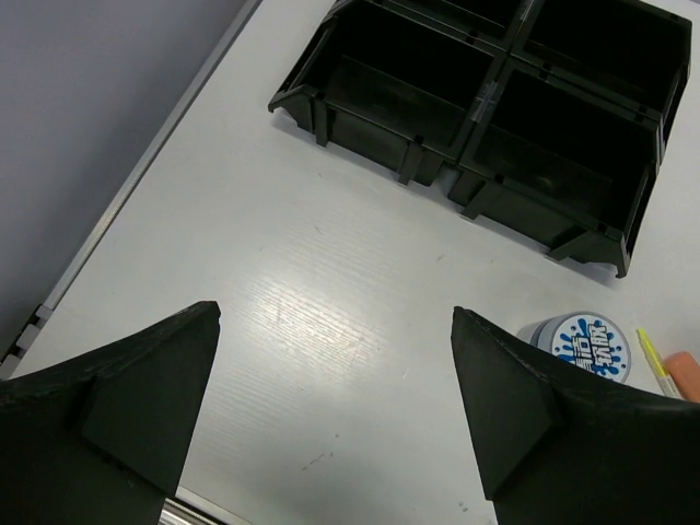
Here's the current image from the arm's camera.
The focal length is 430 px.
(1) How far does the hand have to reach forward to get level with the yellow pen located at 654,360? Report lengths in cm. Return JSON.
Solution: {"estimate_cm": 10}
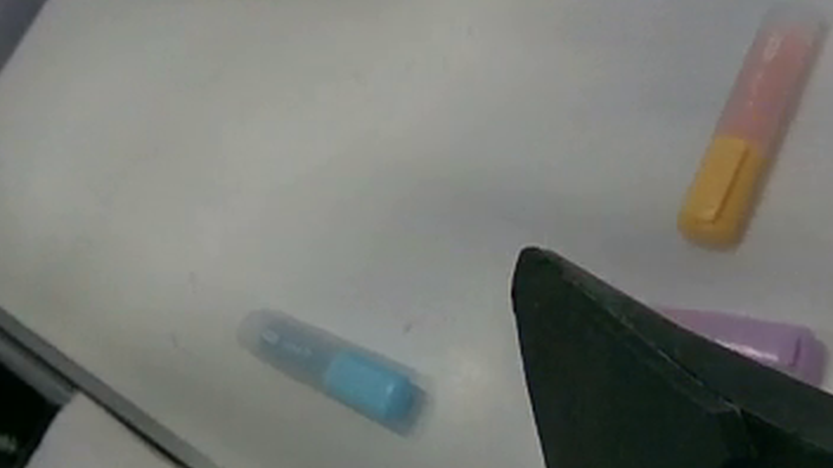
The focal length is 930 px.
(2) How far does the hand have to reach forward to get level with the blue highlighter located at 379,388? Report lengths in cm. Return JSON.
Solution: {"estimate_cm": 11}
